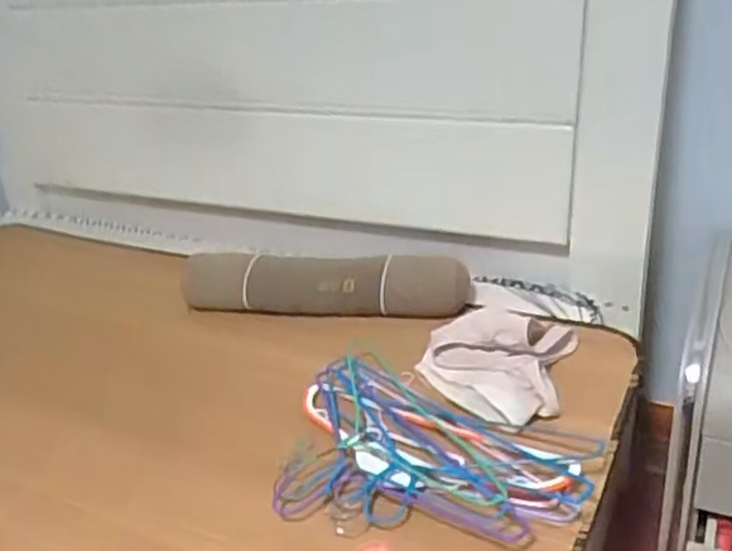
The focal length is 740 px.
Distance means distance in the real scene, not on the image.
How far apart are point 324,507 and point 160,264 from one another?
794 millimetres

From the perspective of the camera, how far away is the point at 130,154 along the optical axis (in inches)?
66.18

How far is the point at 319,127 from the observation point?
1418mm

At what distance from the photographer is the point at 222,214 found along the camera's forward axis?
151.9 centimetres

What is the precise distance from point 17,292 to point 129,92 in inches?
18.56

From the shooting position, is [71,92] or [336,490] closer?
[336,490]

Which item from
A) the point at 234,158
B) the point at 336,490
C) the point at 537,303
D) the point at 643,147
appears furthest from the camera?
the point at 234,158

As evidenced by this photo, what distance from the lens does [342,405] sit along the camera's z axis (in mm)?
1037

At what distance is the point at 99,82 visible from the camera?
1562 millimetres

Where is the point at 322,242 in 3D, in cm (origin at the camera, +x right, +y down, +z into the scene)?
(-8.5, -6.5, 144.4)

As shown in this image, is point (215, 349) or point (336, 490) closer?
point (336, 490)

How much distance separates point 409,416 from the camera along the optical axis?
1.001 meters

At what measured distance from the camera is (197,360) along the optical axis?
1252 mm

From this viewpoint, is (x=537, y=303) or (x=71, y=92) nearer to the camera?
(x=537, y=303)

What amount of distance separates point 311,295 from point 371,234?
8.59 inches

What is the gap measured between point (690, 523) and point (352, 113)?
84.7 cm

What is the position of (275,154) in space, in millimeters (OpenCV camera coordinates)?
(-190, -254, 1567)

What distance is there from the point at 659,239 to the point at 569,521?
0.717 m

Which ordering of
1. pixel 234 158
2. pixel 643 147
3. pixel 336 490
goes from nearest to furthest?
1. pixel 336 490
2. pixel 643 147
3. pixel 234 158

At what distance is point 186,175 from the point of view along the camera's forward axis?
66.38 inches

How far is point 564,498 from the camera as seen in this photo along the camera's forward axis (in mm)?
834

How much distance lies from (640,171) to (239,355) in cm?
84.1

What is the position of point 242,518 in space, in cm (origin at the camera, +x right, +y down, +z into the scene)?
(-14.9, 29.5, 90.2)
